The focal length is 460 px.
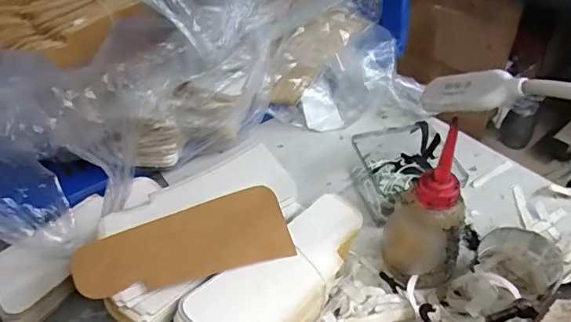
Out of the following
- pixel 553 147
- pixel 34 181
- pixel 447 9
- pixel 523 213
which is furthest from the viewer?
pixel 553 147

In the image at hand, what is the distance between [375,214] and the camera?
490 millimetres

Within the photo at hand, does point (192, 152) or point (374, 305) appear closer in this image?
point (374, 305)

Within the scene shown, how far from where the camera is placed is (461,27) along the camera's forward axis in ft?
5.050

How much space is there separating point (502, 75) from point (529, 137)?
5.432 feet

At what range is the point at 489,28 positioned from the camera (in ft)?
4.997

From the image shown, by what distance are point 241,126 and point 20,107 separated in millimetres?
226

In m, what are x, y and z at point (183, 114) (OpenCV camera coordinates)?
(-0.109, -0.050, 0.499)

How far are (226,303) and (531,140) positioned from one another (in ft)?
5.642

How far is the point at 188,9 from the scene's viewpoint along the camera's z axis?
39.9 centimetres

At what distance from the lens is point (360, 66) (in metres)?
0.602

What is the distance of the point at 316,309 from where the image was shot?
388 millimetres

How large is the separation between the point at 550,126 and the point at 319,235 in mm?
1622

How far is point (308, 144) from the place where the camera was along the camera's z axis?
60.1cm

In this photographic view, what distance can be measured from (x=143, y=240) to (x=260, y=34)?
27.7 cm

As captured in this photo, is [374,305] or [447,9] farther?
[447,9]

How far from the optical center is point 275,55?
1.902ft

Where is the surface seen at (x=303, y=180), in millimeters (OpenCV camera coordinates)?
(22, 23, 553)

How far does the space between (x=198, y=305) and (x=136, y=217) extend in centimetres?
11.2

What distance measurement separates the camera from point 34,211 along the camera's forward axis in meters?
0.410

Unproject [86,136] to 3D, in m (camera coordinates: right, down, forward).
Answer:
(-0.202, -0.025, 0.473)

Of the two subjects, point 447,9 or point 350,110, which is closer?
point 350,110

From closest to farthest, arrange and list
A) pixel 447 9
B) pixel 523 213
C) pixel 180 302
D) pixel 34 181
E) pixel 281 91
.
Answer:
pixel 180 302 < pixel 34 181 < pixel 523 213 < pixel 281 91 < pixel 447 9
